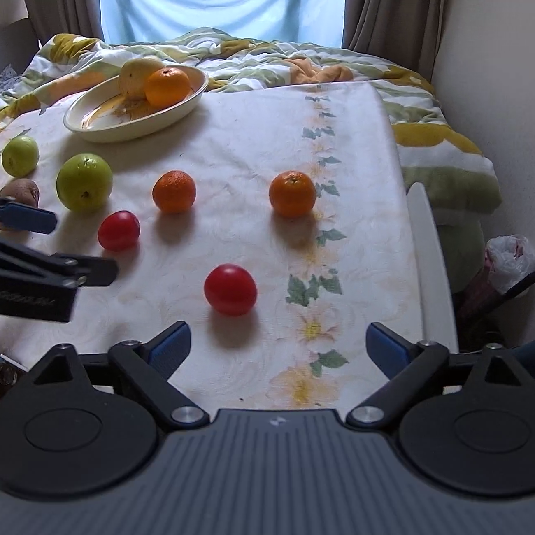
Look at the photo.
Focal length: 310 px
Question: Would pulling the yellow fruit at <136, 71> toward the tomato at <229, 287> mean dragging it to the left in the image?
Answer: no

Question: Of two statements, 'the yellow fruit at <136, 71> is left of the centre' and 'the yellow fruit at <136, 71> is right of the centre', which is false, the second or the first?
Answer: the second

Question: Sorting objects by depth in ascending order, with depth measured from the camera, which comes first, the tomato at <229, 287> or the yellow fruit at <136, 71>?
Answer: the tomato

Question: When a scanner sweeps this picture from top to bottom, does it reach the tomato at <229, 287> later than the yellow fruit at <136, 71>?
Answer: yes

